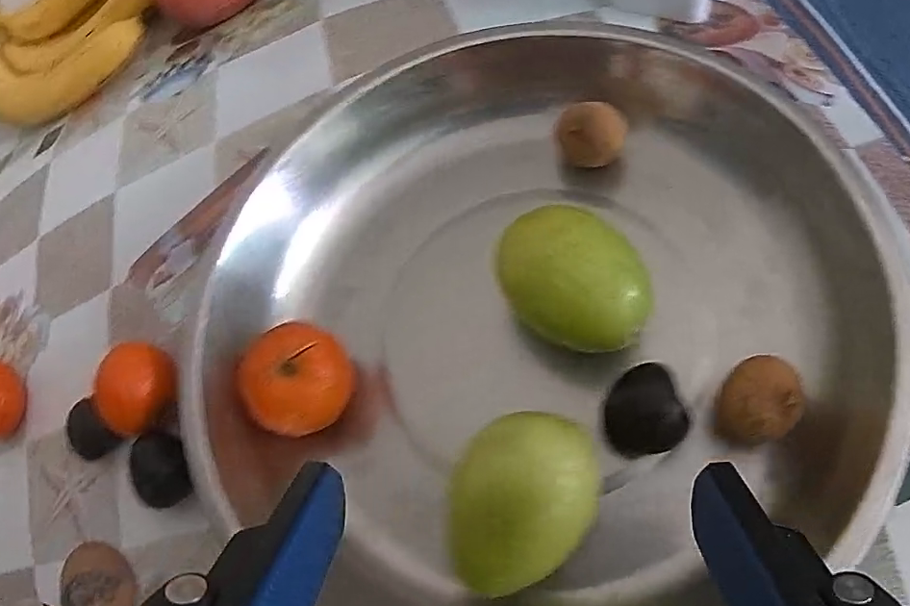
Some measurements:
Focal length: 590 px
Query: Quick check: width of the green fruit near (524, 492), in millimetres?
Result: About 39 mm across.
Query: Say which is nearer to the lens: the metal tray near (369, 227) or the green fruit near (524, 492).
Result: the green fruit
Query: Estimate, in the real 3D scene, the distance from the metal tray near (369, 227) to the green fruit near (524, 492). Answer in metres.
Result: Roughly 0.125 m.
